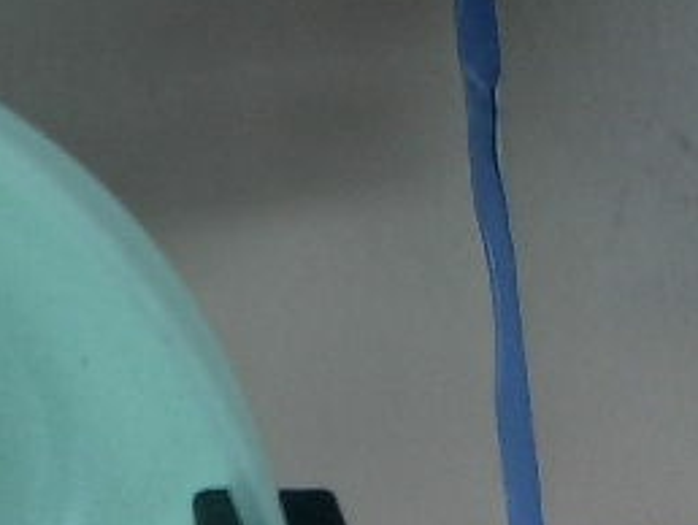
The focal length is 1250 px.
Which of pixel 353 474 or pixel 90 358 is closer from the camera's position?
pixel 90 358

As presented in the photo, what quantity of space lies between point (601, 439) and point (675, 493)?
2.5cm

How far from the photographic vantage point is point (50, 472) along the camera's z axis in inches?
7.15

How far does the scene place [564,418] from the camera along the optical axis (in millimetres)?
364

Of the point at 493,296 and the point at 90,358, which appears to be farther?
the point at 493,296

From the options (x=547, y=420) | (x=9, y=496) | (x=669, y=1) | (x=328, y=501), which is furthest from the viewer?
(x=547, y=420)

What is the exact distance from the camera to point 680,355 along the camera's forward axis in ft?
1.182

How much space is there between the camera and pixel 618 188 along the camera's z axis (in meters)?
0.349

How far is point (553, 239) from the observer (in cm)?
35.2

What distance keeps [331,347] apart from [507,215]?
6.0 cm

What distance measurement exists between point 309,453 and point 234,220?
0.070 metres

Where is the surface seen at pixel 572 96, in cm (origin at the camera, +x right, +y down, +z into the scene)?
(5.9, -4.5, 34.3)

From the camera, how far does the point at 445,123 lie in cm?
34.3

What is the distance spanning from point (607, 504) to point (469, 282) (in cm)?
7.3

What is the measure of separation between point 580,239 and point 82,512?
20.3 cm

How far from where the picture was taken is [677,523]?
1.218 ft

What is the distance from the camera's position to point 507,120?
1.128 ft

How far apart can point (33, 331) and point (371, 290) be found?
0.186 m

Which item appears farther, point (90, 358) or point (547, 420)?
point (547, 420)

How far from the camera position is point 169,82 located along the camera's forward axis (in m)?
0.337

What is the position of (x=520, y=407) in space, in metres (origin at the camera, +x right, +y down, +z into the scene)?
(0.046, 0.039, 0.363)

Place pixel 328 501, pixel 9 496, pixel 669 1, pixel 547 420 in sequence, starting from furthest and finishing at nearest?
pixel 547 420 → pixel 669 1 → pixel 9 496 → pixel 328 501

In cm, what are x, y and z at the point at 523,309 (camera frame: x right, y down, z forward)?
(4.7, 1.2, 35.6)
